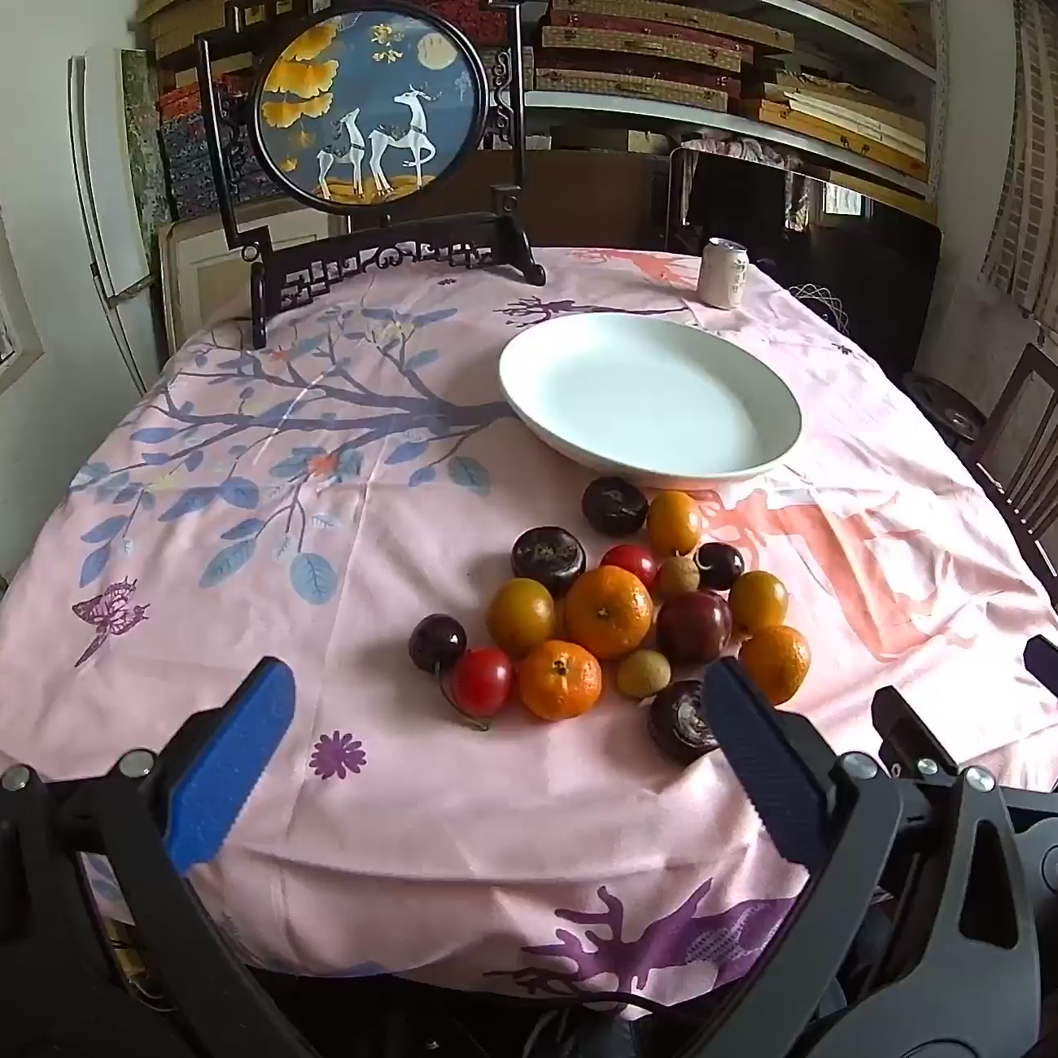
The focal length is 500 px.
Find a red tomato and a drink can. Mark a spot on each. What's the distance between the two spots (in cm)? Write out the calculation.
Red tomato: at (484, 674), depth ≈ 21.3 cm
Drink can: at (723, 269), depth ≈ 54.6 cm
Offset across the image ≈ 49.3 cm
Depth offset = 54.6 − 21.3 = 33.3 cm
Total distance = √(offset across the image² + depth offset²) = √(49.3² + 33.3²) = 59.5 cm
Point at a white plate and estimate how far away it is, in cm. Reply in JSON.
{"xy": [642, 398], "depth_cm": 40.5}
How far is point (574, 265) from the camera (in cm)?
68.7
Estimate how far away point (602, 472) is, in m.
0.342
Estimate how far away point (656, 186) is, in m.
1.063
